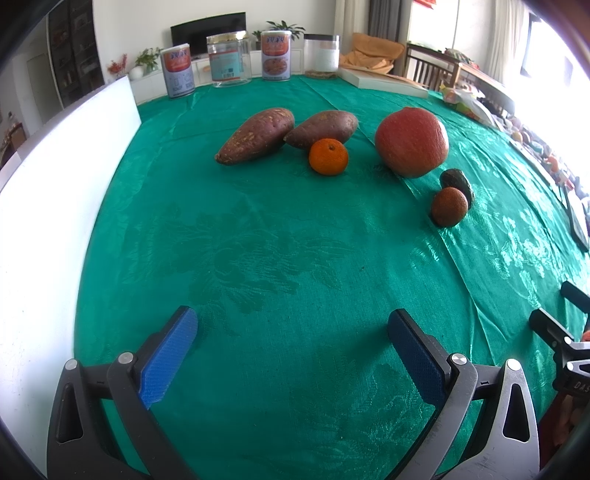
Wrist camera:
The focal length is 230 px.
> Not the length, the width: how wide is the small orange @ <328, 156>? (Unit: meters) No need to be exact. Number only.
0.03
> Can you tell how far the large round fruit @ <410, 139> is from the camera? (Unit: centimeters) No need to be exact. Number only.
15
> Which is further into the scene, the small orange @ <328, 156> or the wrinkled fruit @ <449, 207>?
small orange
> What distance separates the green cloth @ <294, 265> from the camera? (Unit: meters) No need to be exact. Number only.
0.13
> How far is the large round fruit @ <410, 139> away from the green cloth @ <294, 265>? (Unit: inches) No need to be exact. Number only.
5
